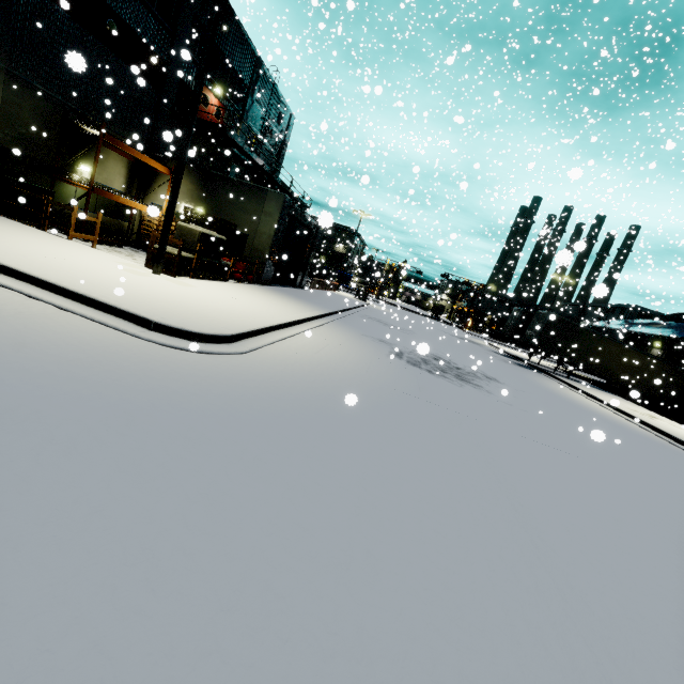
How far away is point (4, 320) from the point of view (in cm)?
477

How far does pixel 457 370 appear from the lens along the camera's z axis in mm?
13984

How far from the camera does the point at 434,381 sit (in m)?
10.3

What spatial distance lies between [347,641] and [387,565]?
0.74 meters

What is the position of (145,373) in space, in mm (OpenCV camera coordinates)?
(-2641, 425, 4605)

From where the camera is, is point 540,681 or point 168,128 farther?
point 168,128

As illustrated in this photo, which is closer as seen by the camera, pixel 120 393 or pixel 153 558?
pixel 153 558

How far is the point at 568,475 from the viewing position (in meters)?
6.13

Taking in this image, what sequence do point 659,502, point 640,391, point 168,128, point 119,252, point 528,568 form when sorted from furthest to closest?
1. point 640,391
2. point 168,128
3. point 119,252
4. point 659,502
5. point 528,568

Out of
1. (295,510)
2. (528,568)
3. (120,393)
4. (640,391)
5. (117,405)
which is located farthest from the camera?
(640,391)

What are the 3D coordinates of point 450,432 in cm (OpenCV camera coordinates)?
(200, 166, 630)

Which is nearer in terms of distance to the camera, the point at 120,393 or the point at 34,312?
the point at 120,393

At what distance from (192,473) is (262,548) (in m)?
0.95

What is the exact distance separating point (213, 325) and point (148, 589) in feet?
18.5

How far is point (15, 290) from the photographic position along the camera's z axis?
19.6ft

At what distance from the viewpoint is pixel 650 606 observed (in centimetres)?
328

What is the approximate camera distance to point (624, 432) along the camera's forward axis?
12594mm

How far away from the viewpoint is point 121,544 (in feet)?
7.12

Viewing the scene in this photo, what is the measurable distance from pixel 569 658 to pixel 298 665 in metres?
2.00

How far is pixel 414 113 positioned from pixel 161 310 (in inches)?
530

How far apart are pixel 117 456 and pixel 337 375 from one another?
4.89 metres

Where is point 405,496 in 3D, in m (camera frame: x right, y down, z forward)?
(0.70, 1.69, 3.75)

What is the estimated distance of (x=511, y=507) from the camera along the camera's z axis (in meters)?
4.28
